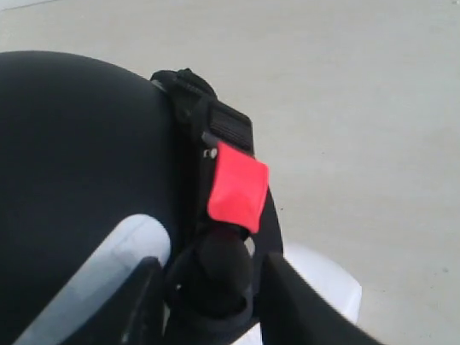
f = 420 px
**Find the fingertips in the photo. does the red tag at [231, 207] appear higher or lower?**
Higher.

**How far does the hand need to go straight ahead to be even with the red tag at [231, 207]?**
Approx. 0.017 metres.

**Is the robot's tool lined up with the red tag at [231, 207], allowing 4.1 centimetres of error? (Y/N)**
Y.

